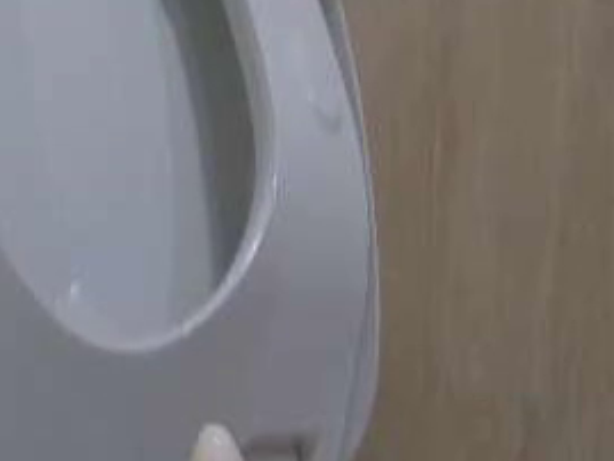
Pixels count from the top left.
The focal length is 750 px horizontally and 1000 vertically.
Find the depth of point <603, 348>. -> 68 centimeters.
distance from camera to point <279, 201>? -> 41 centimeters.
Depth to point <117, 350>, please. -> 32 centimeters.
